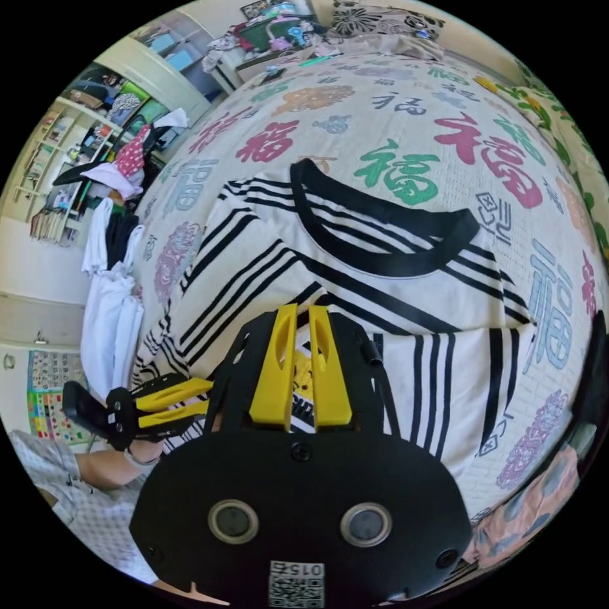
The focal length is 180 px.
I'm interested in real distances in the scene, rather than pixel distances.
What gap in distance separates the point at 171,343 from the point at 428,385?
0.988ft

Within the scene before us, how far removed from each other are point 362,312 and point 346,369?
0.253ft

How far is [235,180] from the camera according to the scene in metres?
0.228

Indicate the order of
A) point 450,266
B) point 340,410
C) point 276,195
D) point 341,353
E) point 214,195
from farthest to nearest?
point 214,195, point 276,195, point 450,266, point 341,353, point 340,410

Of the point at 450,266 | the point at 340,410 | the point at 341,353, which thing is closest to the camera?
the point at 340,410

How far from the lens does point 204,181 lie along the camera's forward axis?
0.258m

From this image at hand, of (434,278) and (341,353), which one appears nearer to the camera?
(341,353)

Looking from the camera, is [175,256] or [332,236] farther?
[175,256]

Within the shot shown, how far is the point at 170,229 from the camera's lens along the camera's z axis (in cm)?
26.9

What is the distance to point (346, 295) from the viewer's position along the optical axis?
14.9cm

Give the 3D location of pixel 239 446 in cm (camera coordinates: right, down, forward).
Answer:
(-1.9, 4.2, 4.3)

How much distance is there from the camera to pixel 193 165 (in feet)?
0.950

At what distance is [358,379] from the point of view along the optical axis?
70 mm

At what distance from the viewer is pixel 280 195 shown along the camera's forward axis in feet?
0.601

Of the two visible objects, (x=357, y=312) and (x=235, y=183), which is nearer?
(x=357, y=312)

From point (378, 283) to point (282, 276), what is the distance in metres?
0.084

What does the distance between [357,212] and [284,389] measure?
15.9cm

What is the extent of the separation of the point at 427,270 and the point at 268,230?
153 millimetres

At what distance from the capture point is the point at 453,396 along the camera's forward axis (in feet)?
0.362

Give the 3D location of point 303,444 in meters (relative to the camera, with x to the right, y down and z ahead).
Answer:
(0.000, 0.042, 0.045)

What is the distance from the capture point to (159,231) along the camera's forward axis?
286 mm

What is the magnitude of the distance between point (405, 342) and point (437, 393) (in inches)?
2.08

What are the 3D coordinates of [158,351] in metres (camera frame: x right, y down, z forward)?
(-0.229, 0.071, 0.225)
